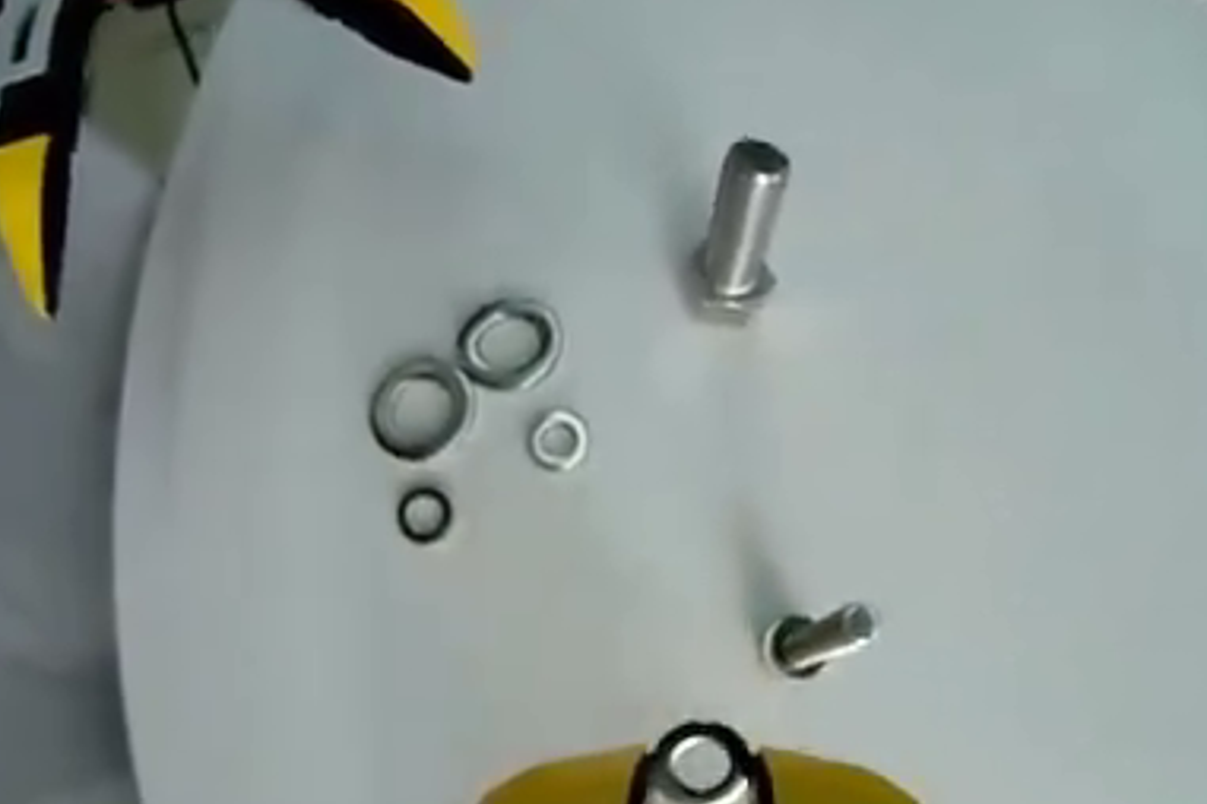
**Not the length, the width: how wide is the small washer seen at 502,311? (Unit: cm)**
3.5 cm

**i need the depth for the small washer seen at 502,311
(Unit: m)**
0.222 m

